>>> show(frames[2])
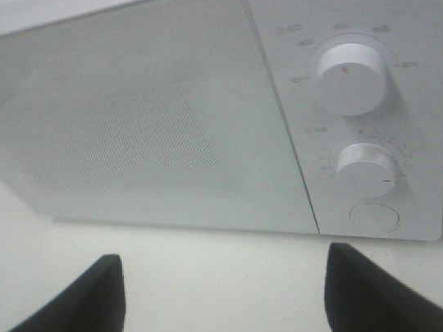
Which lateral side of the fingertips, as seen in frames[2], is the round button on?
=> Right
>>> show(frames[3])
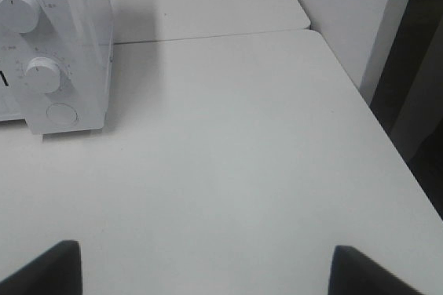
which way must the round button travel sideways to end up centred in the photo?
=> Right
